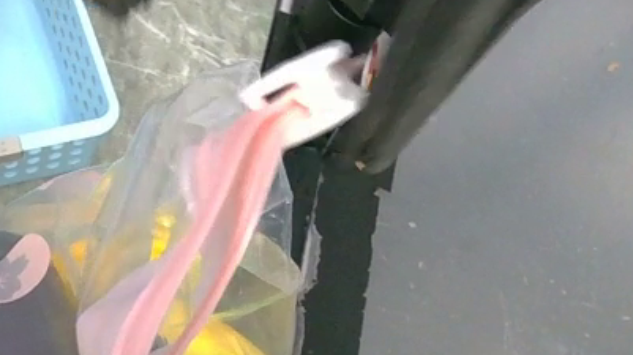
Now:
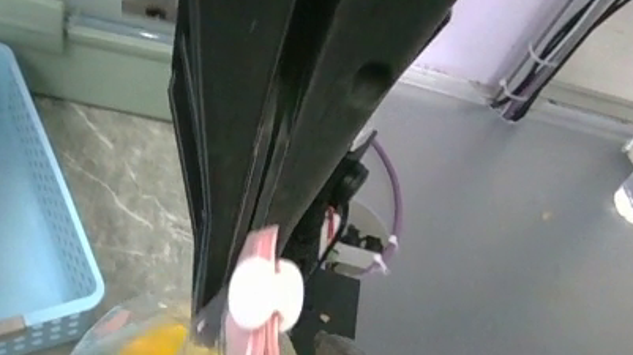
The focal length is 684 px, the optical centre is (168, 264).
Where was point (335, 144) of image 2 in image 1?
moved
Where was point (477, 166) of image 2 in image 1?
[543, 1]
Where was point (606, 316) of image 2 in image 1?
out of view
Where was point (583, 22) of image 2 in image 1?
out of view
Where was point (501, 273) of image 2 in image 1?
[554, 129]
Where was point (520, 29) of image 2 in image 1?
out of view
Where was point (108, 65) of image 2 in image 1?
out of view
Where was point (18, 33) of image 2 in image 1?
out of view
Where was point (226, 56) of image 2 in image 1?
moved
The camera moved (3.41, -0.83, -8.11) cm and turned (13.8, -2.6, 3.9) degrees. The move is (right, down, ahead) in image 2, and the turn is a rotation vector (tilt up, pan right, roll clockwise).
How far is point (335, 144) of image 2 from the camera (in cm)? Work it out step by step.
Match in image 1: it moved, so can't triangulate
Estimated depth: about 14.3 cm
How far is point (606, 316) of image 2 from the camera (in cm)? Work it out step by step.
Match in image 1: out of view, so can't triangulate
Estimated depth: about 67.9 cm
